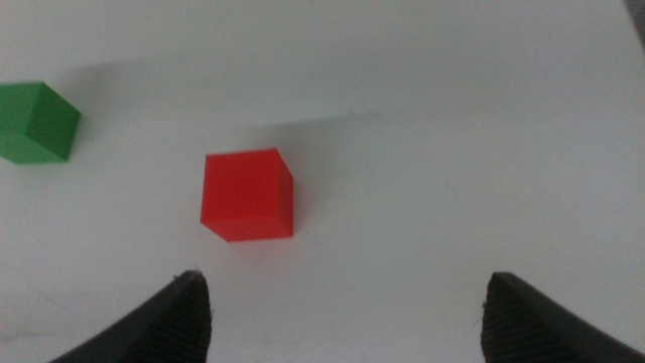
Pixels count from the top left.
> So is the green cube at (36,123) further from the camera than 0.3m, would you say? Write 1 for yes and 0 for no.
1
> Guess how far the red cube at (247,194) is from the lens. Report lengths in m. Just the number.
0.295
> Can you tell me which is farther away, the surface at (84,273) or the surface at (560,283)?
surface at (84,273)
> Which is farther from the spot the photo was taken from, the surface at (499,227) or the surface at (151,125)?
surface at (151,125)
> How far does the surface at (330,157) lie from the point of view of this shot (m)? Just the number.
0.351
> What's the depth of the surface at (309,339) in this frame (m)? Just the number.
0.298
